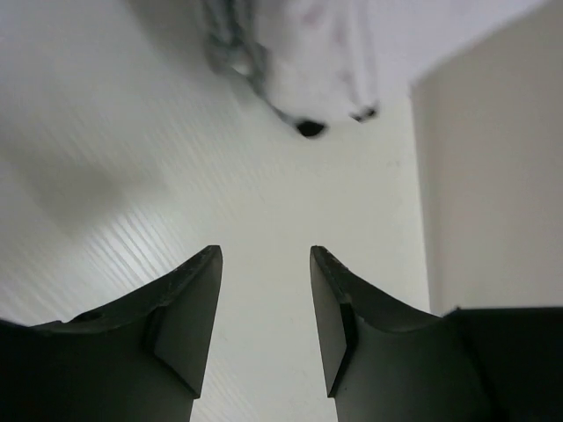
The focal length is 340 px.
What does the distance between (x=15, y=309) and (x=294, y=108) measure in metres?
0.154

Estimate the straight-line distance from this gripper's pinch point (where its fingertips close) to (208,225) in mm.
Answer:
73

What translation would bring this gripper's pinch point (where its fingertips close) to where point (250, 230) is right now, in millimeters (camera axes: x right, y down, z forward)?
(-12, -6, 90)

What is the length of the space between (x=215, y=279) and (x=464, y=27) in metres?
0.185

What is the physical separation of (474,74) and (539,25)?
6.3 cm

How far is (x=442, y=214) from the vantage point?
49.7 centimetres

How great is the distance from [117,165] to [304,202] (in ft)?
0.500

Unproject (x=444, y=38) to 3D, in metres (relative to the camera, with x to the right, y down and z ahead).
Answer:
(0.091, -0.095, 0.182)

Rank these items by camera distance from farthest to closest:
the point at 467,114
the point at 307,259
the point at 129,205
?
the point at 467,114 → the point at 307,259 → the point at 129,205

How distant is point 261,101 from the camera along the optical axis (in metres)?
0.222

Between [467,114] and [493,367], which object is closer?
[493,367]

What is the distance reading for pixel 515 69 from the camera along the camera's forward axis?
1.082ft

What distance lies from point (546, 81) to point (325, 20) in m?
0.300

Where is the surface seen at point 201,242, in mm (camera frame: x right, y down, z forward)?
(-45, 16, 210)

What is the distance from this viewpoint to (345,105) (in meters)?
0.177

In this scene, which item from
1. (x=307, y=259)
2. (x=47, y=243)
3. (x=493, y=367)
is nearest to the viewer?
(x=493, y=367)

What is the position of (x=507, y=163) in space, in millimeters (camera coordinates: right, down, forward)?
(269, -60, 392)

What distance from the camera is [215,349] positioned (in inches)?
9.47

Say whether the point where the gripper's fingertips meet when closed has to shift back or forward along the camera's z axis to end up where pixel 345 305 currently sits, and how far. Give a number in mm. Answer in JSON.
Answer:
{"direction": "back", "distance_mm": 68}

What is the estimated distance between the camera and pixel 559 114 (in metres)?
0.330

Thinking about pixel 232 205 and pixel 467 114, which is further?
pixel 467 114

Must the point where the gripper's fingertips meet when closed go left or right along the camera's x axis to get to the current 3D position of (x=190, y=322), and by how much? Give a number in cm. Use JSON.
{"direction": "left", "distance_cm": 2.0}

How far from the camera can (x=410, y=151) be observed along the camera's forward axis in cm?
40.9

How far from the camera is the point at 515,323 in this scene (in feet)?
0.104

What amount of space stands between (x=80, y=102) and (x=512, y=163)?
0.430m

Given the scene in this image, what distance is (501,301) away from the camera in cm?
53.3

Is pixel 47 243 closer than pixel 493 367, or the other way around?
pixel 493 367
